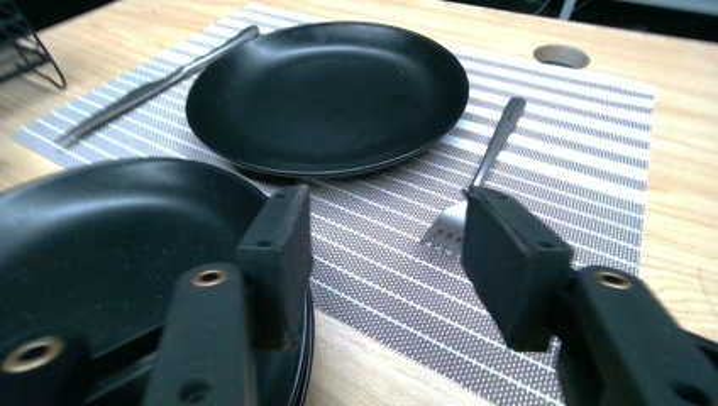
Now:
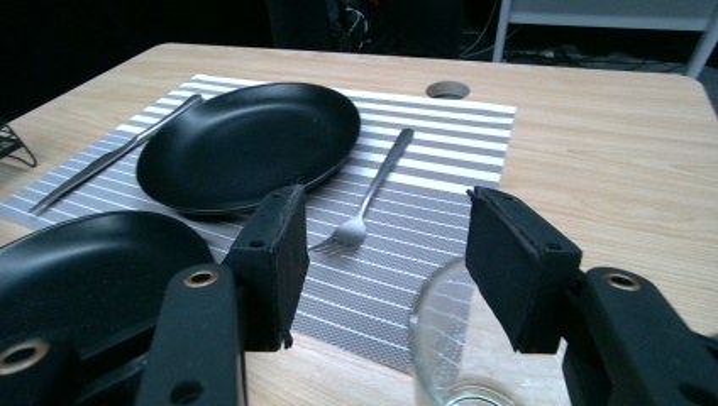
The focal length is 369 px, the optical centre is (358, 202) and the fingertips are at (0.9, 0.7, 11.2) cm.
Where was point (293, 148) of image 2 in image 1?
[377, 104]
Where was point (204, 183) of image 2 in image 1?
[266, 134]
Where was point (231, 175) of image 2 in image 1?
[300, 128]
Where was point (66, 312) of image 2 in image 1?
[99, 282]
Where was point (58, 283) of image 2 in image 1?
[89, 241]
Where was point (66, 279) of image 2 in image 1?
[99, 238]
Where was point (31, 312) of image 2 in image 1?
[55, 275]
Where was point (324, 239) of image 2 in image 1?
[425, 227]
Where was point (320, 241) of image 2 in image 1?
[421, 229]
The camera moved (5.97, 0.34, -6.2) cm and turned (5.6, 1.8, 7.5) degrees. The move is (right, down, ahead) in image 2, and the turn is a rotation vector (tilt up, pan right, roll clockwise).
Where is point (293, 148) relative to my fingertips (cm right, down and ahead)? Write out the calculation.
Match in image 1: (377, 104)
Lens distortion: small
With the camera's turn undone = (377, 104) rotated by (-5.6, -1.8, -7.5) degrees = (355, 141)
Disparity in x = 355 - 293 = 62 px
Pixels from centre = 355 - 358 = -3 px
Depth = (focal length × move right - pixels from centre × move ahead) / disparity = (369 × 5.97 - (-3) × (-6.2)) / 62 = (2202.93 - 18.6) / 62 = 2184.33 / 62 = 35.2 cm
Right of the camera = (x - centre x) × depth / focal length = (293 - 358) × 35.2 / 369 = -6.2 cm
Down from the camera = (y - centre y) × depth / focal length = (148 - 202) × 35.2 / 369 = -5.2 cm
Offset = (right, down, depth) - fingertips = (-6.2, -5.2, 35.2) - (0.9, 0.7, 11.2) = (-7.1, -5.9, 24.0) cm
Between the fingers? no
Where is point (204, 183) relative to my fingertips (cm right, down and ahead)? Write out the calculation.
Match in image 1: (266, 134)
Lens distortion: small
With the camera's turn undone = (266, 134) rotated by (-5.6, -1.8, -7.5) degrees = (249, 183)
Disparity in x = 249 - 204 = 45 px
Pixels from centre = 249 - 358 = -109 px
Depth = (focal length × move right - pixels from centre × move ahead) / disparity = (369 × 5.97 - (-109) × (-6.2)) / 45 = (2202.93 - 675.8) / 45 = 1527.13 / 45 = 33.9 cm
Right of the camera = (x - centre x) × depth / focal length = (204 - 358) × 33.9 / 369 = -14.1 cm
Down from the camera = (y - centre y) × depth / focal length = (183 - 202) × 33.9 / 369 = -1.7 cm
Offset = (right, down, depth) - fingertips = (-14.1, -1.7, 33.9) - (0.9, 0.7, 11.2) = (-15.0, -2.4, 22.7) cm
Between the fingers? no
